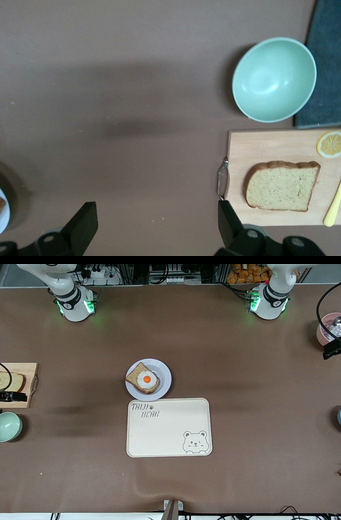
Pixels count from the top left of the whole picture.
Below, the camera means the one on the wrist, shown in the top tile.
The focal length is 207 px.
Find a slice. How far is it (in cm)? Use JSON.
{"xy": [282, 184], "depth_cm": 42.3}
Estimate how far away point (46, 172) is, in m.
0.446
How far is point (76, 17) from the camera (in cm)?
34.3
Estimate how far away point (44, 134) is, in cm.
41.5
